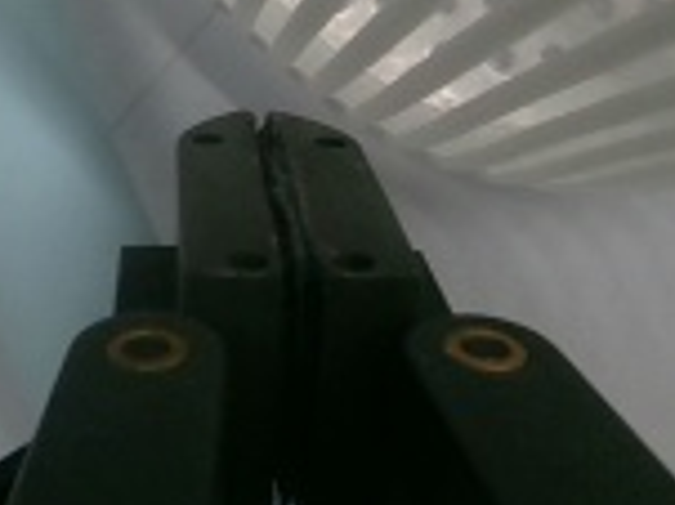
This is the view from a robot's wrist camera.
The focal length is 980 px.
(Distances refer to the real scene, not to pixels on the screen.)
The straight-line distance between pixel (596, 279) and pixel (55, 283) is 8.6 cm.
Between pixel (55, 283) and pixel (435, 225), the greater distance from the camera belongs to pixel (435, 225).
By my estimate, pixel (596, 279) is 14.9 cm from the camera.
Pixel (480, 185) appears at a camera distance of 14.5 cm.
Comparing pixel (628, 51) with pixel (283, 87), the object at greater depth is pixel (283, 87).
In this image, the depth of pixel (498, 69) is roughly 9.5 cm.
Measured point to point, pixel (435, 225) and pixel (628, 51) are 6.5 cm apart.
